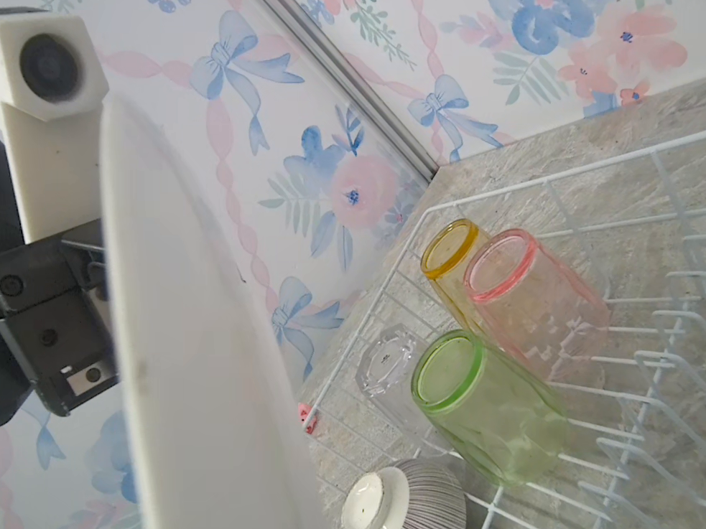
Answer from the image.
What's the span of the green tumbler near (492,408) along its longest direction, in cm? Digits only. 11.7
Distance of the green tumbler near (492,408) from the lens, in cm? Digits only. 31.7
How wide do my fingers need to spread to hold the green tumbler near (492,408), in cm? Digits only. 7.0
What is the distance between the pink tumbler near (544,312) and the striped bowl near (406,503), measured point to point, in cm? Digits only. 16.5
